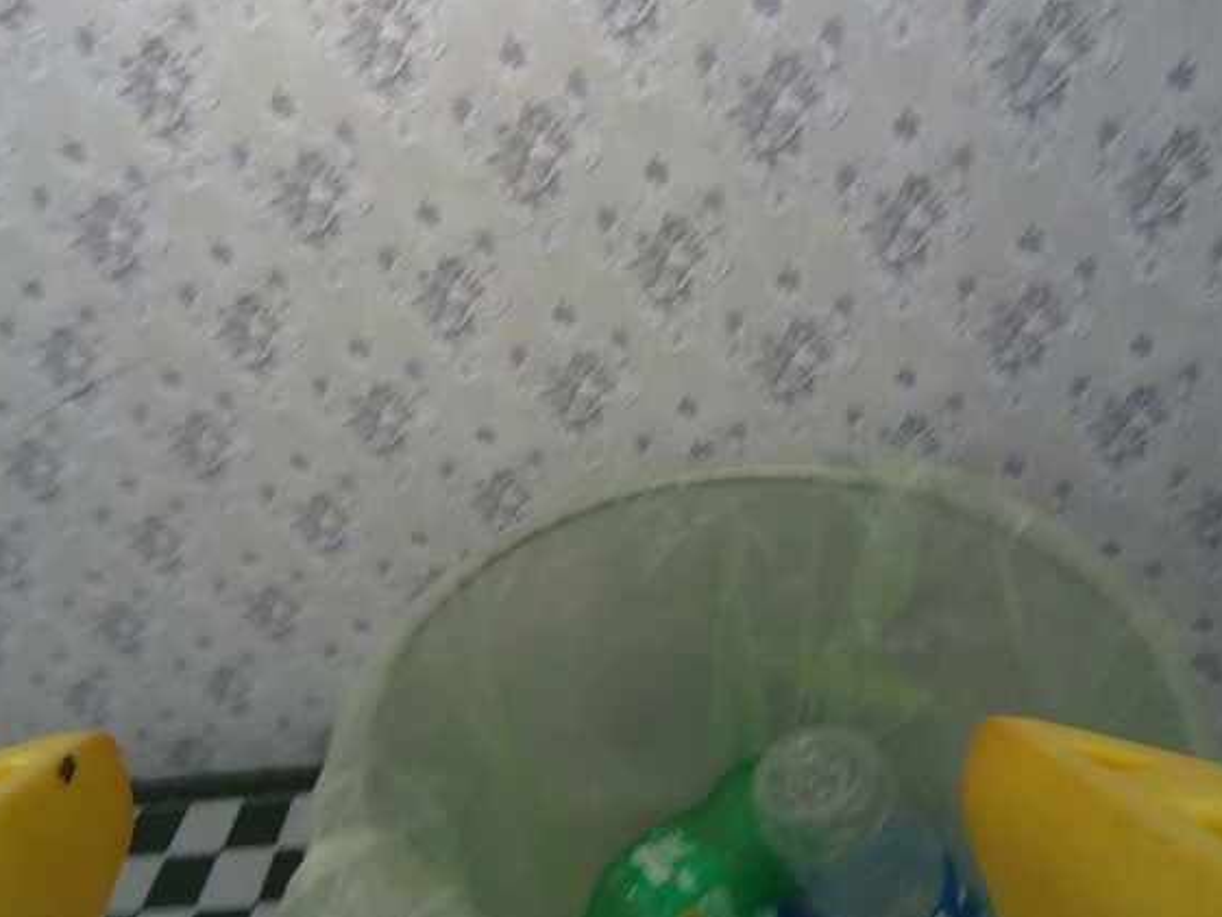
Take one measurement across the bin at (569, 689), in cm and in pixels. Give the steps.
Actual size ≈ 26.9 cm
Edges: (323, 776), (1156, 606)
Size in the image = √((1156 − 323)² + (776 − 606)²) = 850 px
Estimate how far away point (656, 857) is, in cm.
39.5
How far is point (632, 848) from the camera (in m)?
0.411
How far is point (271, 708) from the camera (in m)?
0.618
